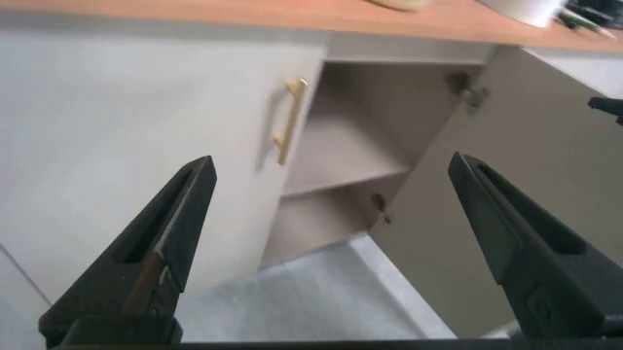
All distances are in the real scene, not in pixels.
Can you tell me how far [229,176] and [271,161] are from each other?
0.066m

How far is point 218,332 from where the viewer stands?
771mm

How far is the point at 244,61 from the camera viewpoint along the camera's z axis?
0.315 meters

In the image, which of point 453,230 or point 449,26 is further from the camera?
point 453,230

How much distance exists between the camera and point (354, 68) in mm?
912

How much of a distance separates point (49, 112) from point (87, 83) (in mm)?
42

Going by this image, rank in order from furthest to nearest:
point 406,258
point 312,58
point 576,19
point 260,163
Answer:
1. point 406,258
2. point 576,19
3. point 260,163
4. point 312,58

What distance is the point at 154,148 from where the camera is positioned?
348 millimetres

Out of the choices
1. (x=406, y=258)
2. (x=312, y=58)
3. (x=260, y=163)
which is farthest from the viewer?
(x=406, y=258)

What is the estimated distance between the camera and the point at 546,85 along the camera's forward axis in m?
0.523

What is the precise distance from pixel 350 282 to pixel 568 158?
2.108 feet

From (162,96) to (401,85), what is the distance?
61.3 centimetres

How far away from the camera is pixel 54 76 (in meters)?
0.244

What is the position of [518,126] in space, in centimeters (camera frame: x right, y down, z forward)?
(37.7, -9.4, 57.4)

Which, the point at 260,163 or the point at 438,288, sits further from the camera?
the point at 438,288

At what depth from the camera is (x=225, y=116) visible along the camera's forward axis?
0.361 meters

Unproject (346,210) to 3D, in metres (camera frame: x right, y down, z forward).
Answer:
(0.108, 0.099, 0.988)

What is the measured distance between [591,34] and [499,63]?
0.306 m

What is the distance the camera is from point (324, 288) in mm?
929

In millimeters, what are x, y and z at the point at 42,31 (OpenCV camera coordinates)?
(-186, -102, 218)

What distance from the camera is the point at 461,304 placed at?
781 millimetres

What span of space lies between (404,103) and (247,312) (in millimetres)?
663

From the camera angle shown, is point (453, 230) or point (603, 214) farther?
point (453, 230)
